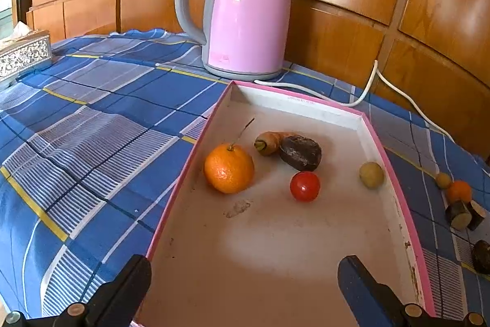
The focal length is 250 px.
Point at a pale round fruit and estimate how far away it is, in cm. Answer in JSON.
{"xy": [371, 174], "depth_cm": 22.3}
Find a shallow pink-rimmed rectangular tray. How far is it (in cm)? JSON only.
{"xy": [244, 283], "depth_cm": 14.9}
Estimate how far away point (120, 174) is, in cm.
20.0
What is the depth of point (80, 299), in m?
0.126
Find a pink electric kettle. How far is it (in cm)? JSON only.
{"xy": [242, 38], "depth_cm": 32.9}
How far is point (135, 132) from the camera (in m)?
0.248
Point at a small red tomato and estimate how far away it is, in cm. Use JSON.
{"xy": [305, 183], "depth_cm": 19.3}
